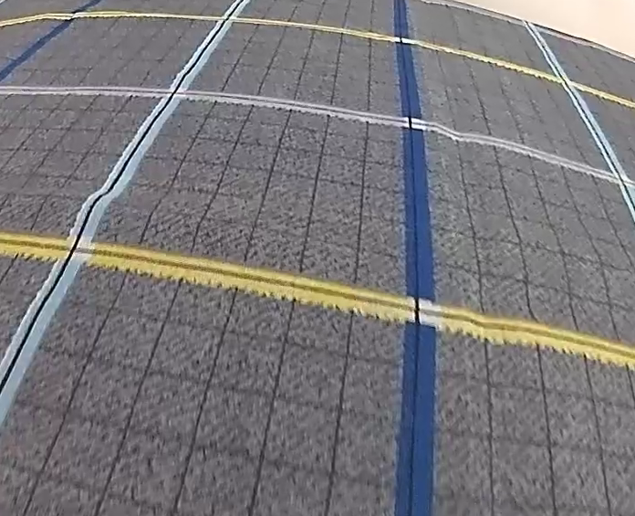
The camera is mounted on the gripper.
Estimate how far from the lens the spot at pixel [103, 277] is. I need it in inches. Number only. 6.1
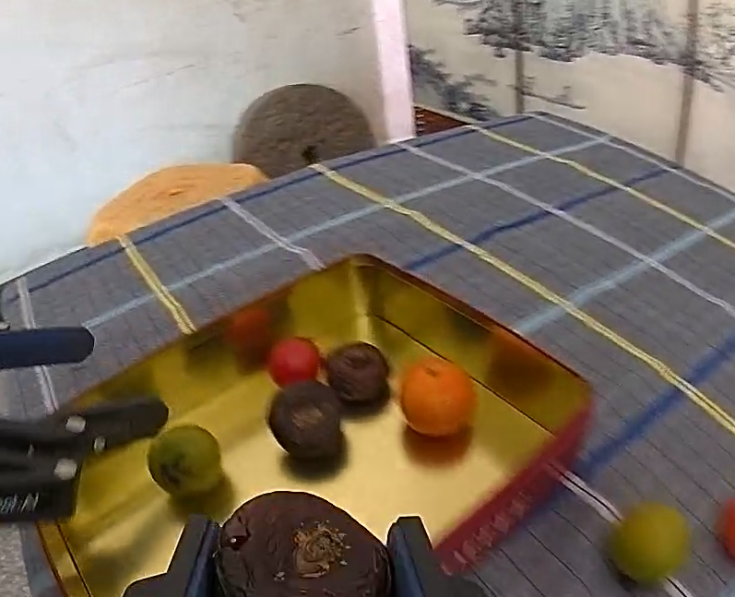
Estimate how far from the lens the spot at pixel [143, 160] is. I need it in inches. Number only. 63.0
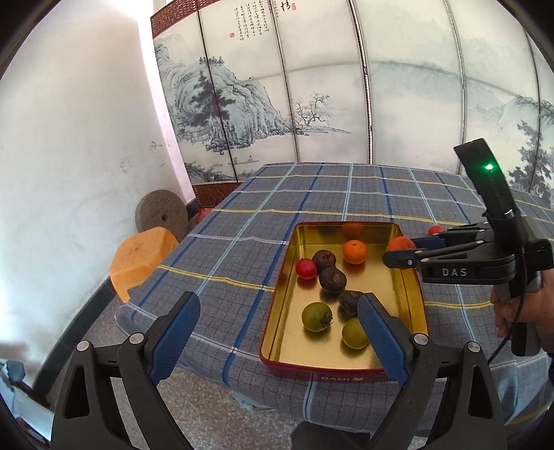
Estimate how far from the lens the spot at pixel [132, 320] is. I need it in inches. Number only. 11.5
